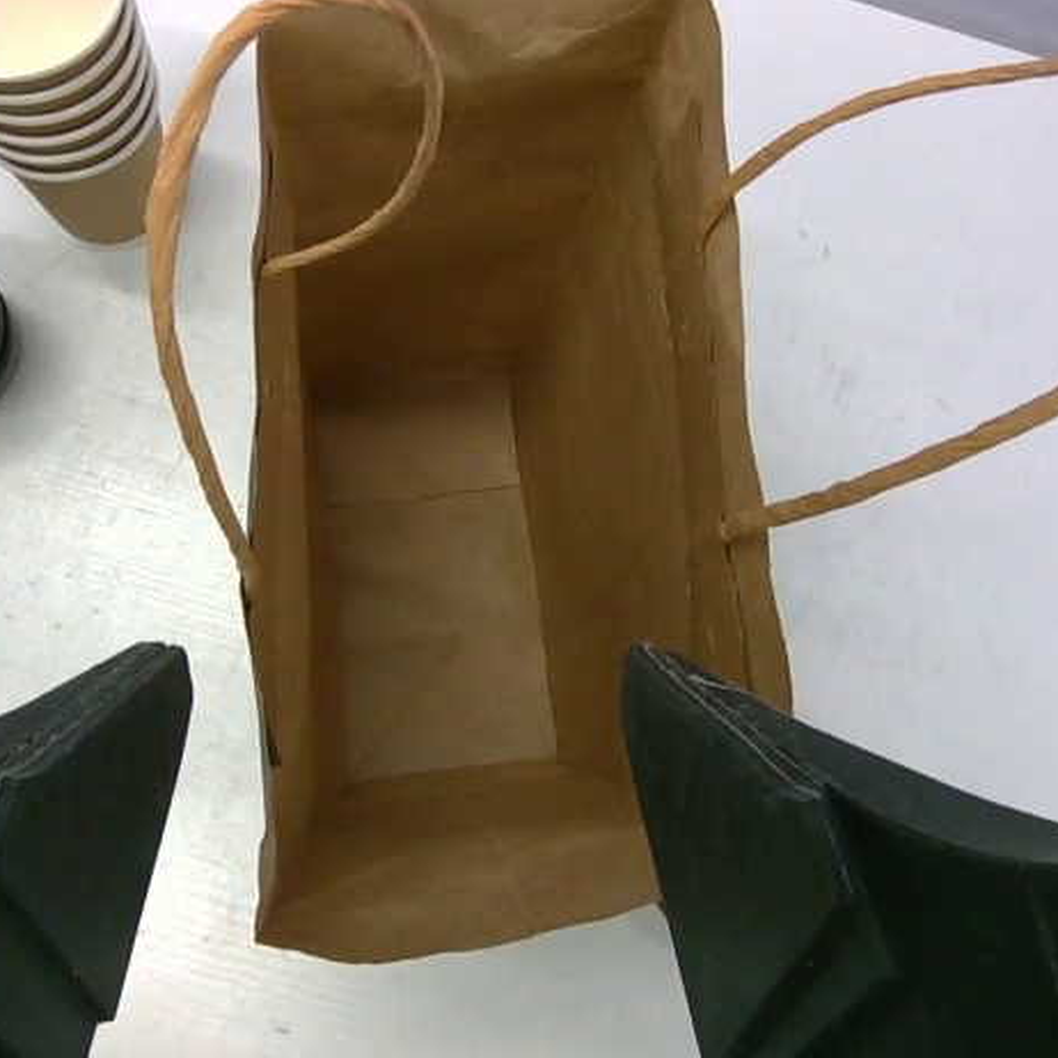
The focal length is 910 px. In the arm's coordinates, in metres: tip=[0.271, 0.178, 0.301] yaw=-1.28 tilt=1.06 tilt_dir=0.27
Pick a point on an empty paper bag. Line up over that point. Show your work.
Empty paper bag: pixel (649, 346)
Going straight down, the gripper lands at: (369, 657)
Error right in the picture ≈ 0.079 m
Error up in the picture ≈ 0.087 m
Picture right, in the arm's axes = (cos(yaw), sin(yaw)) = (cos(-1.28), sin(-1.28)) = (0.287, -0.958)
Picture up, in the arm's axes = (-sin(yaw), cos(yaw)) = (0.958, 0.287)
Move = error right × picture right + error up × picture up = 0.079 × (0.287, -0.958) + 0.087 × (0.958, 0.287) = (0.106, -0.051) m
Target = tip + move = (0.271, 0.178) + (0.106, -0.051) = (0.377, 0.127) m
Distance to move = √(0.106² + (-0.051)²) = 0.118 m
Lined up before the move (within 0.02 m)? 0.118 ≥ 0.02, so no
